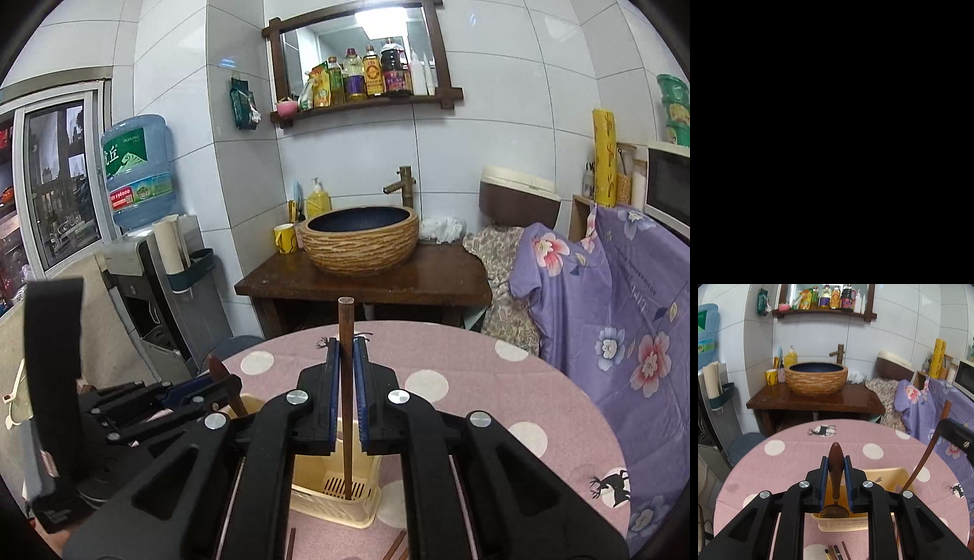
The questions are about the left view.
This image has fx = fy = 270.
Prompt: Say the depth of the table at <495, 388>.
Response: 35.1 centimetres

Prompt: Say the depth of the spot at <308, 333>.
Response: 56.3 centimetres

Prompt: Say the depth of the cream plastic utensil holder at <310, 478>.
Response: 23.9 centimetres

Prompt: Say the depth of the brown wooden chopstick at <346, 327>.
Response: 12.4 centimetres

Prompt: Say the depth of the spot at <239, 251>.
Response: 87.6 centimetres

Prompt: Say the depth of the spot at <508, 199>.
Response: 68.5 centimetres

